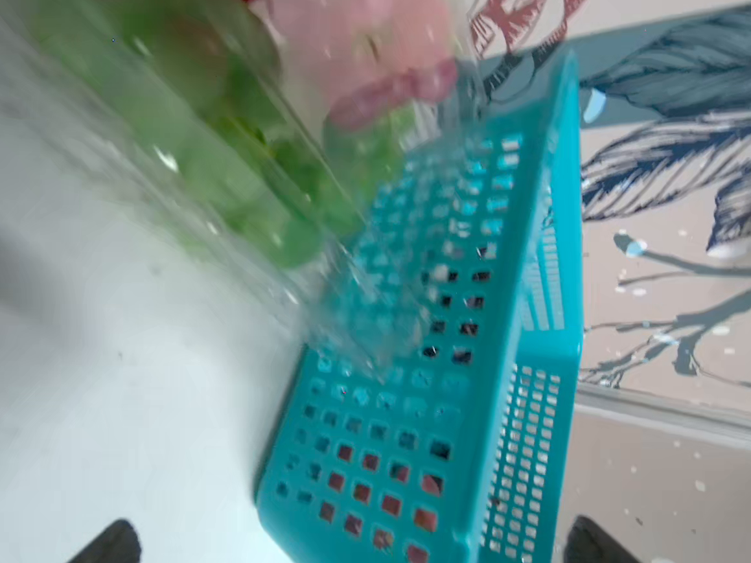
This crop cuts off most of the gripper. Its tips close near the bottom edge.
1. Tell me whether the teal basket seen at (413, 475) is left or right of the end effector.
right
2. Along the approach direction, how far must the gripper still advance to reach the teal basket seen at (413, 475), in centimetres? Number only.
4.3
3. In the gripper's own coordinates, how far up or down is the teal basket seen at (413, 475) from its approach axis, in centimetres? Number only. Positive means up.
-3.1
